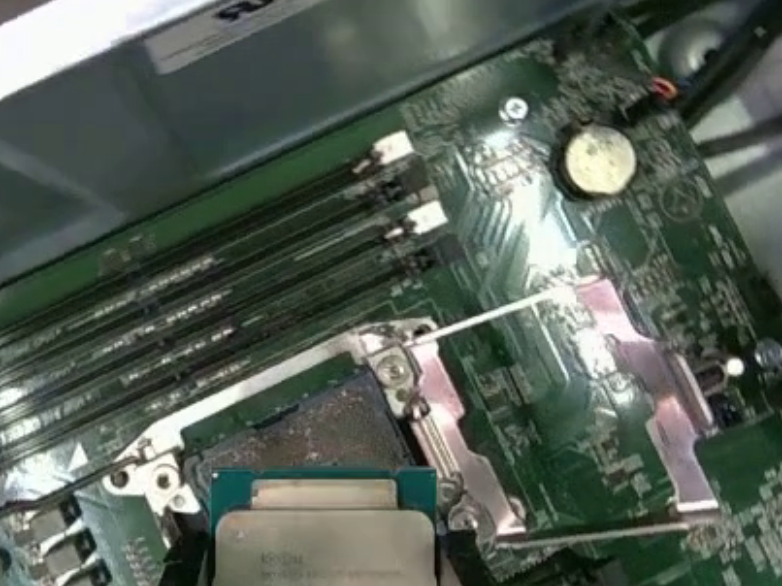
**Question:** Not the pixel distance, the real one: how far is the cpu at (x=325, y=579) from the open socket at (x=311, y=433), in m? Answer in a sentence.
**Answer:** The 3D distance between the cpu at (x=325, y=579) and the open socket at (x=311, y=433) comes to 0.068 m.

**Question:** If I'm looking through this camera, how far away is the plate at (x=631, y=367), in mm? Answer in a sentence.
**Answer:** The plate at (x=631, y=367) is at a depth of 174 mm.

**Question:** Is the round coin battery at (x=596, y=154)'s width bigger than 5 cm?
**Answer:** no

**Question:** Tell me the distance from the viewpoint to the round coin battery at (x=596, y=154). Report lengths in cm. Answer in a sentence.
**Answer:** The distance from the camera to the round coin battery at (x=596, y=154) is 21.6 cm.

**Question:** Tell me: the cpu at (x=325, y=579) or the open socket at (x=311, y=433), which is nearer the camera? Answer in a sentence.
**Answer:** In this photo, of the cpu at (x=325, y=579) and the open socket at (x=311, y=433), the one closer to the camera is the cpu.

